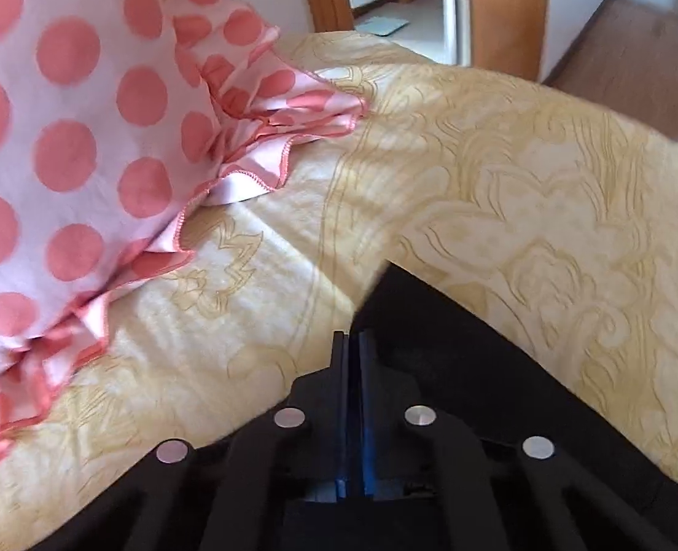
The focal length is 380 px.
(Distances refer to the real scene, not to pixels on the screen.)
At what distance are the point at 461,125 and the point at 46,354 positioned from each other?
0.783 ft

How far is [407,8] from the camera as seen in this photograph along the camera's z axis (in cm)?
208.8

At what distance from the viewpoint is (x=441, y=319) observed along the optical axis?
12.4cm

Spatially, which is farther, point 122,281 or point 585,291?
point 122,281

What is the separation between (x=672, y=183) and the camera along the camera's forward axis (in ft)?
0.430

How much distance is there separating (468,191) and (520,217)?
1.00 inches

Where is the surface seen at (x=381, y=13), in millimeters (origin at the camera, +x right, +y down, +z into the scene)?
(271, -1731, 2073)

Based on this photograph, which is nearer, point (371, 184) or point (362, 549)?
point (362, 549)

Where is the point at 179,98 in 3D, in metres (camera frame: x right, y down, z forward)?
(-0.071, -0.076, 0.142)

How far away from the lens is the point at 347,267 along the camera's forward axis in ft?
0.477

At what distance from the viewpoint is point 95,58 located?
0.336ft

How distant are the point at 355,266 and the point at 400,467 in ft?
0.293

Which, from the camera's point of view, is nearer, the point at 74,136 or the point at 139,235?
the point at 74,136

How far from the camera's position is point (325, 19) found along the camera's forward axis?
1.223 ft

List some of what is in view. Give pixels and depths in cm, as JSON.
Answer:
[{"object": "yellow patterned bed cover", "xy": [538, 192], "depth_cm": 14.5}]

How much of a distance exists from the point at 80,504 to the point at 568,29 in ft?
6.638

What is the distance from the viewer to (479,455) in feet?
0.204

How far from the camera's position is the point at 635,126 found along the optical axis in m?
0.151
